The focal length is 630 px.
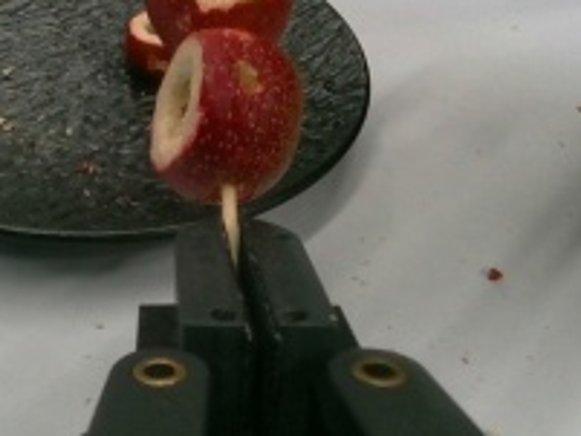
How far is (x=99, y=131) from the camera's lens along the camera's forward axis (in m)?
0.214

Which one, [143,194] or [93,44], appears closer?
[143,194]

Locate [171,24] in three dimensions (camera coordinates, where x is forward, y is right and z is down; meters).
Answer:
(0.122, -0.023, -0.038)

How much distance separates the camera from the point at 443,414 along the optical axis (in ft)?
0.217

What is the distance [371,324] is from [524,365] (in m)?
0.044

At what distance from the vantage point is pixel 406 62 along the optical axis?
306mm

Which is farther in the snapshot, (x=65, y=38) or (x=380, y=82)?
(x=380, y=82)

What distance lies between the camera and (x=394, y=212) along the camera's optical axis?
23.0 cm

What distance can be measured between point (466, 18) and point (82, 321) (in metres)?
0.266

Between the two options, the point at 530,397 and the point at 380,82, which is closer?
the point at 530,397

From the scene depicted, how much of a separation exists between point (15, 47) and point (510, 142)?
0.203 meters

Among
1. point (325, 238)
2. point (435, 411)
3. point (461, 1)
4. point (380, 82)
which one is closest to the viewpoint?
point (435, 411)

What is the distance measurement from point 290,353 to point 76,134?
15.9cm

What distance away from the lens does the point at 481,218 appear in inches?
9.33

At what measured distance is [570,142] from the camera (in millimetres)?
282

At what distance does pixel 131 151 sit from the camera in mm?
209

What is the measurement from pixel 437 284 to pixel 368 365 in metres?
0.140

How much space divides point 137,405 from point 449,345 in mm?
145

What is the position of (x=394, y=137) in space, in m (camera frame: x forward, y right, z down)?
(0.261, 0.039, -0.032)

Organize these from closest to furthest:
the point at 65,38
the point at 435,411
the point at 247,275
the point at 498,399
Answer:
1. the point at 435,411
2. the point at 247,275
3. the point at 498,399
4. the point at 65,38

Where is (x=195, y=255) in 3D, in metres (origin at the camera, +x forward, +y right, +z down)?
(0.095, -0.015, 0.006)

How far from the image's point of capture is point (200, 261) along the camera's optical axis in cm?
9.3

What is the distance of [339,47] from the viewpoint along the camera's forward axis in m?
0.260
